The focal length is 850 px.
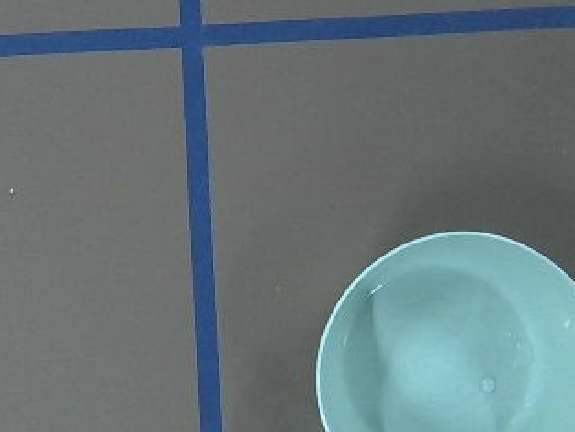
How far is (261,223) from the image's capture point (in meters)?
0.397

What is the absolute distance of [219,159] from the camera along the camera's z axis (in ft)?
1.298

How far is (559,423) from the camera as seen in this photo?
1.253 ft

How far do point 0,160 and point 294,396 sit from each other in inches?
6.90

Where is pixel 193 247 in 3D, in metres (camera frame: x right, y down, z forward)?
(-0.044, 0.015, 0.395)

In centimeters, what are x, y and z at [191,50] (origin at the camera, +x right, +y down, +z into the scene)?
(-4.4, -7.7, 39.5)

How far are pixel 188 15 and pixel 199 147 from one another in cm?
6.2

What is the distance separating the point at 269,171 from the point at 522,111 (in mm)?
121

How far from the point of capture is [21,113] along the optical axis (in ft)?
1.278

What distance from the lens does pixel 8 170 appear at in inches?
15.32

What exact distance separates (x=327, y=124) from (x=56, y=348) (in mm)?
164

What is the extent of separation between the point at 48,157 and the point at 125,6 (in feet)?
0.259

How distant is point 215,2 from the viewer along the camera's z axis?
1.298 ft

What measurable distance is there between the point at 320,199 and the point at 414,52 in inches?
3.19

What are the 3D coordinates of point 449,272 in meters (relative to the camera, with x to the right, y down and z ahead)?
(0.074, 0.026, 0.399)

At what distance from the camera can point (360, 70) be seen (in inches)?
15.75

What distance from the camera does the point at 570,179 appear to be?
1.334 feet

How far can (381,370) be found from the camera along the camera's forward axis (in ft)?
1.303
